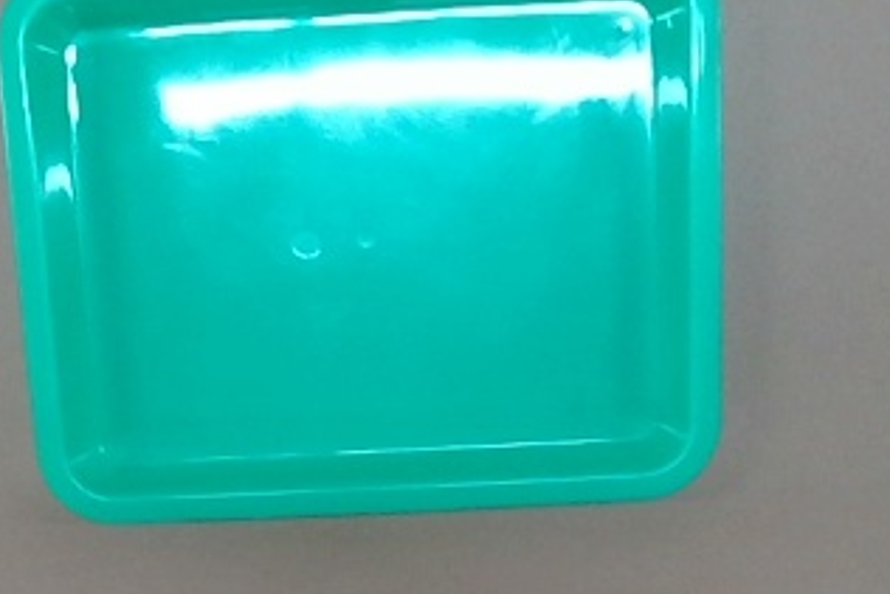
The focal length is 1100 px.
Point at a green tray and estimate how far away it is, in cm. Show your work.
Position in the image: (370, 209)
Endpoints: (19, 247), (719, 209)
Size in the image = √((719 - 19)² + (247 - 209)²) = 701 px
True size ≈ 33.1 cm
Depth = focal length · true size / size in the image = 1100 · 33.1 / 701 = 51.9 cm
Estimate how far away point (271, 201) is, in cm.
53.9
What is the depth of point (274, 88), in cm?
53.0
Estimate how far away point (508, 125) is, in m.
0.53
